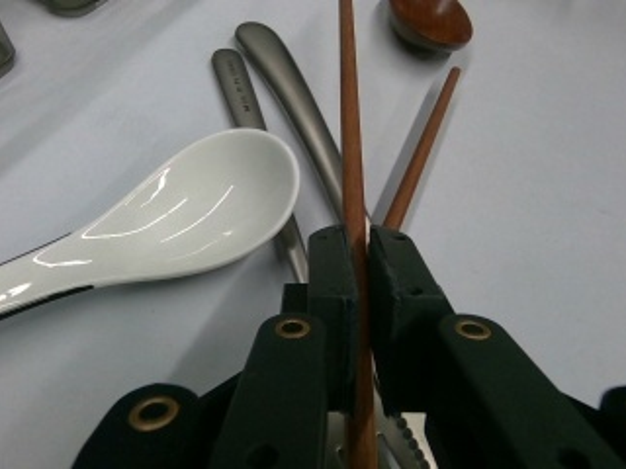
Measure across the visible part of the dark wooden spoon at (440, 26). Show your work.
True size ≈ 3.7 cm
Endpoints: (394, 26), (470, 26)
Size in the image = 470 − 394 = 76 px
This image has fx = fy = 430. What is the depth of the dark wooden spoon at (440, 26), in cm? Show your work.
Depth = focal length × true size / size in the image = 430 × 3.7 / 76 = 20.9 cm
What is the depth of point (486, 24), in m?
0.227
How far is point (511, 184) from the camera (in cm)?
17.5
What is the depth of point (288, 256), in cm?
13.7
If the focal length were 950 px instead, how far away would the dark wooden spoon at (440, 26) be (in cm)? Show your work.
Depth = focal length × true size / size in the image = 950 × 3.7 / 76 = 46.2 cm
